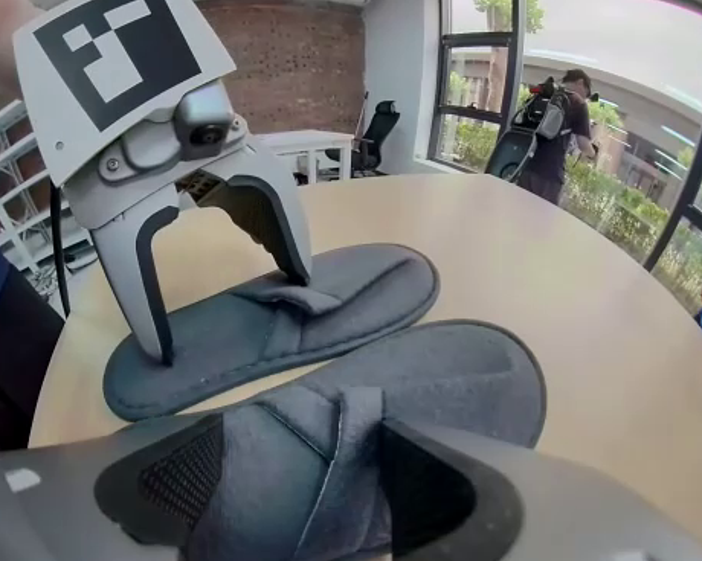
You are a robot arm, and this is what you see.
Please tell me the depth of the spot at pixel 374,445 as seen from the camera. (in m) 0.082 meters
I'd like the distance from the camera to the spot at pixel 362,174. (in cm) 267.9 centimeters
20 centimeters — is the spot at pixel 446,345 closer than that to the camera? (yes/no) Yes
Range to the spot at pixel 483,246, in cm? 28.5 centimeters
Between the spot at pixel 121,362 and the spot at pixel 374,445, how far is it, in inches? 6.9 inches
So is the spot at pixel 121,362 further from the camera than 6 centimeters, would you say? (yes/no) Yes
